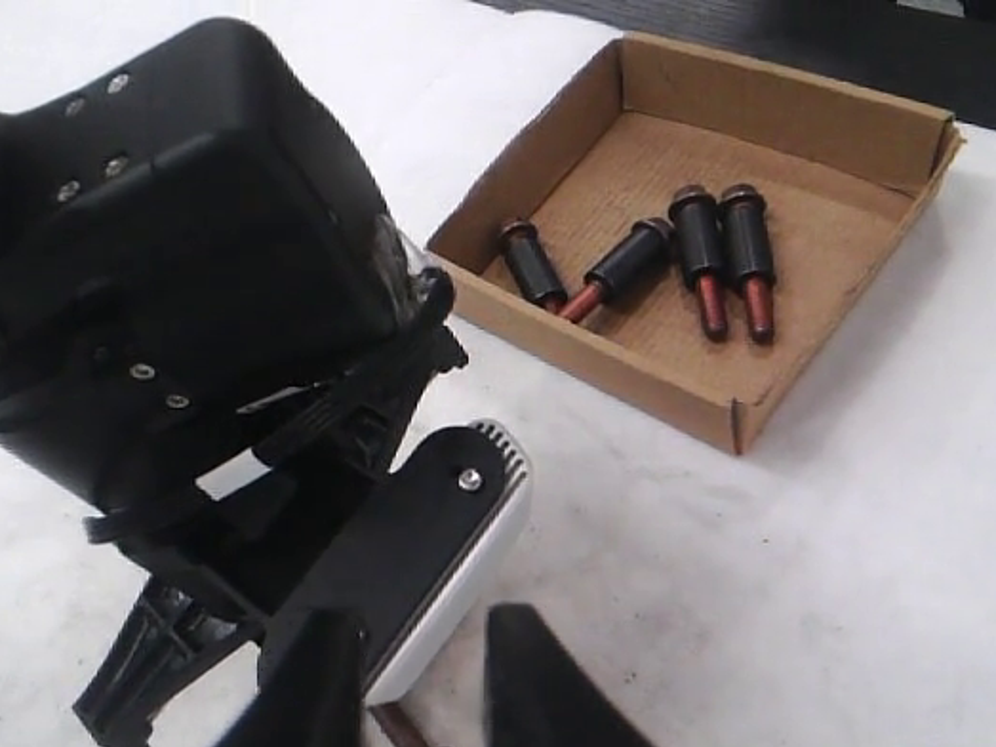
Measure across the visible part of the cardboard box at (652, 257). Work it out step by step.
True size: about 16.0 cm
Endpoints: (569, 370), (791, 69)
Size in the image = sqrt((791 - 569)^2 + (370 - 69)^2) = 374 px
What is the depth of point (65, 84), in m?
0.62
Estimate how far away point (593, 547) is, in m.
0.35
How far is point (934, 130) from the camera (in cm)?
36.7
